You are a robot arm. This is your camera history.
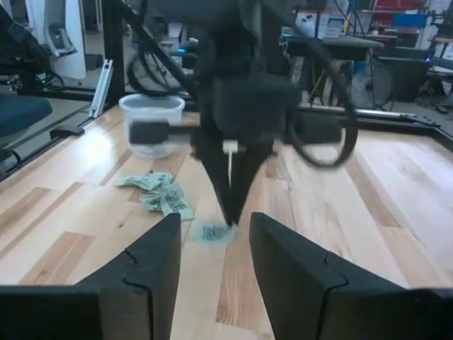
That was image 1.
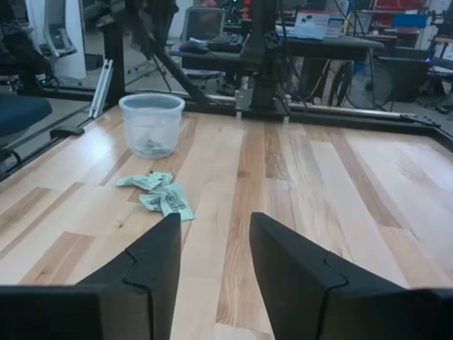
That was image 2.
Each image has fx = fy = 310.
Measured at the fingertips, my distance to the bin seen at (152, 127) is 37.5cm.
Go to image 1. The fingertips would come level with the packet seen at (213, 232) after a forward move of 19.9cm.
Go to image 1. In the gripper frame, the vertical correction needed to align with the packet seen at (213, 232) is 12.6cm down.
